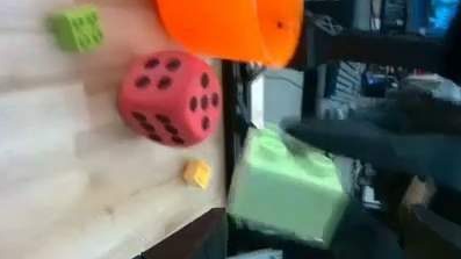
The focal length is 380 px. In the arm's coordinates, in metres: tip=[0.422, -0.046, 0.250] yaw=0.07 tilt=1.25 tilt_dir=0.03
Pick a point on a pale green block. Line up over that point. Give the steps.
Pale green block: at (288, 196)
Spot straight below the gripper: (277, 215)
Gap right in the picture ~ 0.003 m
Gap up in the picture ~ 0.005 m
Picture right, in the arm's axes = (cos(yaw), sin(yaw)) = (cos(0.07), sin(0.07)) = (0.998, 0.070)
Picture up, in the arm's axes = (-sin(yaw), cos(yaw)) = (-0.070, 0.998)
Move = gap right * picture right + gap up * picture up = 0.003 * (0.998, 0.070) + 0.005 * (-0.070, 0.998) = (0.003, 0.005) m
Goal = tip + move = (0.422, -0.046) + (0.003, 0.005) = (0.425, -0.041) m
Distance to move = sqrt(0.003**2 + 0.005**2) = 0.006 m
Lined up before moving (within 0.02 m)? 0.006 < 0.02, so yes
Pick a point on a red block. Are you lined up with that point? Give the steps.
Red block: at (172, 90)
Spot straight below the gripper: (277, 215)
Gap right in the picture ~ 0.223 m, ignoring height (the point only appears left of the landing spot because of the viewpoint)
Gap up in the picture ~ -0.020 m, ignoring height (the point only appears above the landing spot because of the viewpoint)
Picture right, in the arm's axes = (cos(yaw), sin(yaw)) = (cos(0.07), sin(0.07)) = (0.998, 0.070)
Picture up, in the arm's axes = (-sin(yaw), cos(yaw)) = (-0.070, 0.998)
Move = gap right * picture right + gap up * picture up = 0.223 * (0.998, 0.070) + (-0.020) * (-0.070, 0.998) = (0.224, -0.004) m
Goal = tip + move = (0.422, -0.046) + (0.224, -0.004) = (0.646, -0.050) m
Distance to move = sqrt(0.224**2 + (-0.004)**2) = 0.224 m
Lined up (within 0.02 m)? 0.224 >= 0.02, so no
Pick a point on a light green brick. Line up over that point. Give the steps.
Light green brick: at (76, 24)
Spot straight below the gripper: (277, 215)
Gap right in the picture ~ 0.164 m, ignoring height (the point only appears left of the landing spot because of the viewpoint)
Gap up in the picture ~ 0.045 m
Picture right, in the arm's axes = (cos(yaw), sin(yaw)) = (cos(0.07), sin(0.07)) = (0.998, 0.070)
Picture up, in the arm's axes = (-sin(yaw), cos(yaw)) = (-0.070, 0.998)
Move = gap right * picture right + gap up * picture up = 0.164 * (0.998, 0.070) + 0.045 * (-0.070, 0.998) = (0.161, 0.056) m
Goal = tip + move = (0.422, -0.046) + (0.161, 0.056) = (0.583, 0.010) m
Distance to move = sqrt(0.161**2 + 0.056**2) = 0.170 m
Lined up before moving (within 0.02 m)? 0.170 >= 0.02, so no
